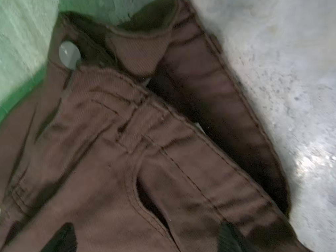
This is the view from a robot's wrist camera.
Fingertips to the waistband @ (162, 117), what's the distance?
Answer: 0.068 metres
